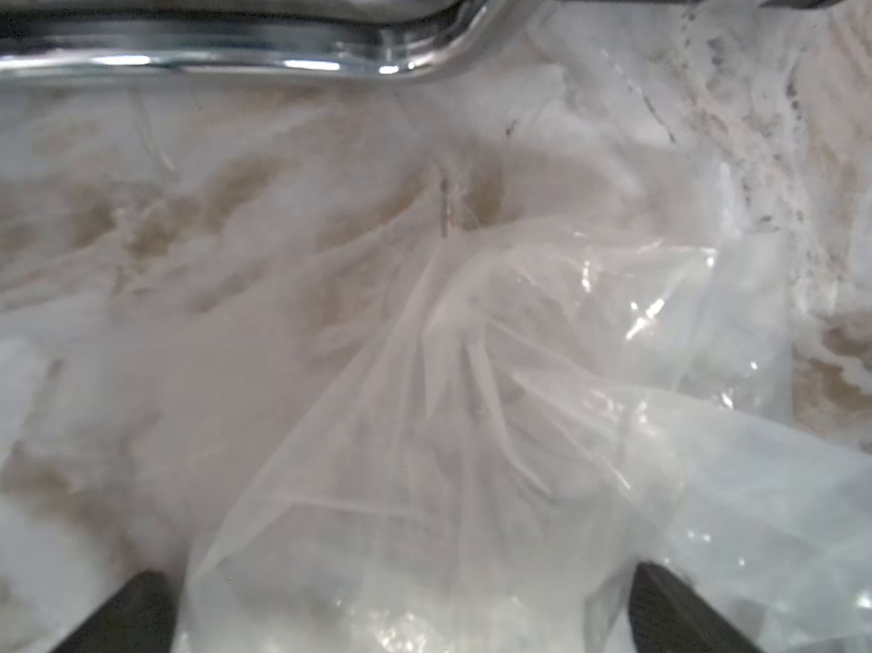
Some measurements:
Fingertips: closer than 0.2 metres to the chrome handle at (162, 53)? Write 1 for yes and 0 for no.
1

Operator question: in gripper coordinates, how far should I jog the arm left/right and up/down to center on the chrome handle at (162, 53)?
left by 0.041 metres / up by 0.087 metres

